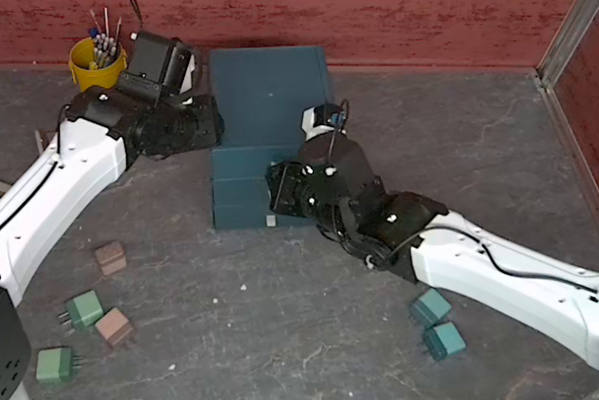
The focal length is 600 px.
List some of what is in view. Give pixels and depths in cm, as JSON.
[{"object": "pens in bucket", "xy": [105, 42], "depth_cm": 103.4}]
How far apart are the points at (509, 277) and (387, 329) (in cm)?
42.5
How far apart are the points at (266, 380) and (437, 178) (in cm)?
47.2
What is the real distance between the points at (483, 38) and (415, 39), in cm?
13.6
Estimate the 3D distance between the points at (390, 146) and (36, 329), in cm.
68.0
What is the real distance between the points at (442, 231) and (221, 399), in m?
0.443
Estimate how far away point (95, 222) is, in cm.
100.6
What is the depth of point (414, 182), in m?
1.055
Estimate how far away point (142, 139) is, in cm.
60.8
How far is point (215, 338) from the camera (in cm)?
88.7
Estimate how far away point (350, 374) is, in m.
0.855
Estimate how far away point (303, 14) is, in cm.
116.8
